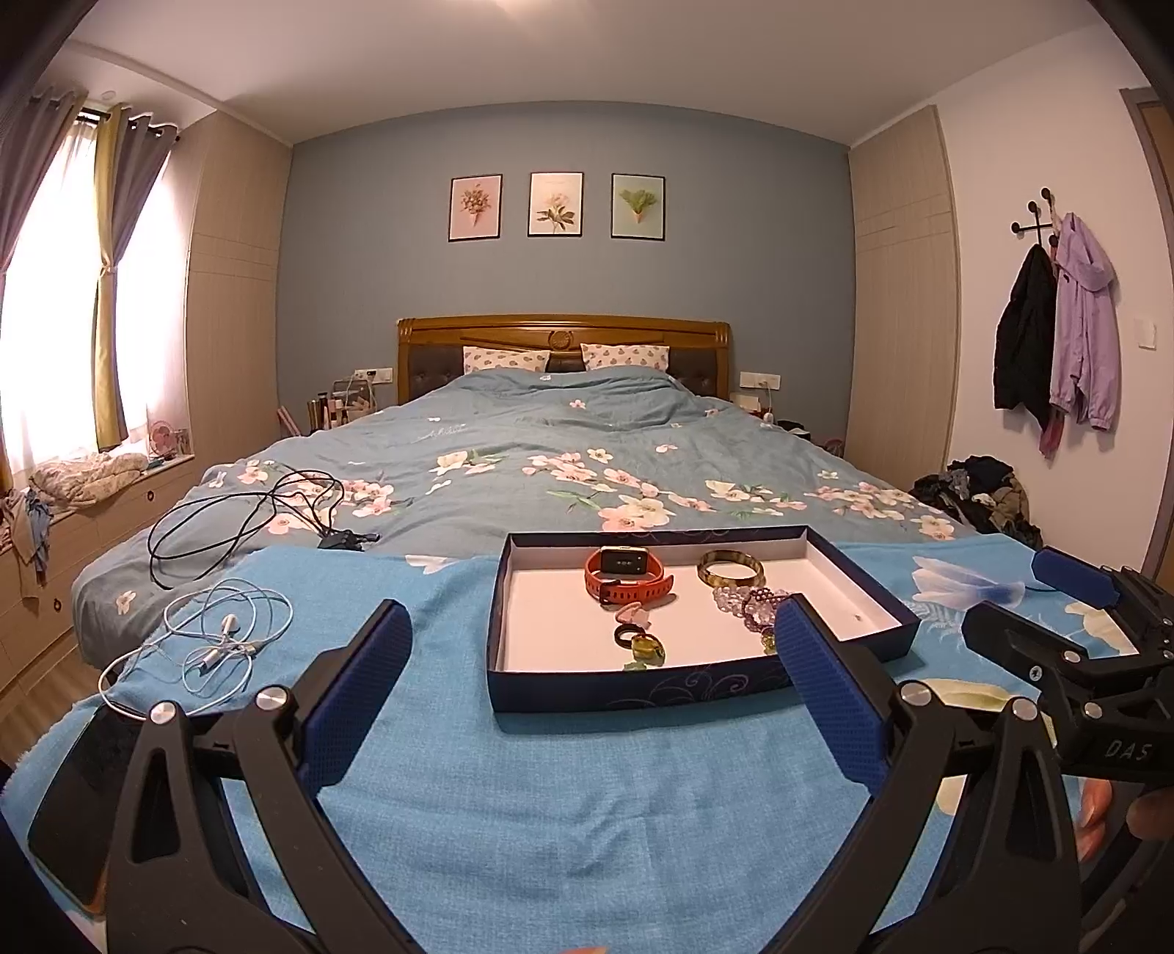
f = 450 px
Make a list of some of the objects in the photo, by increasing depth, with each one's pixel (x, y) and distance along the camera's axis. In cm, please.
1. shallow box: [552, 647], 28.9 cm
2. beaded bracelet: [757, 606], 32.7 cm
3. orange smartwatch: [613, 575], 38.4 cm
4. framed botanical picture: [475, 210], 213.5 cm
5. framed botanical picture: [555, 206], 214.6 cm
6. framed botanical picture: [638, 201], 214.8 cm
7. floral pillow: [474, 358], 216.9 cm
8. floral pillow: [596, 357], 217.7 cm
9. wooden bed: [430, 356], 225.0 cm

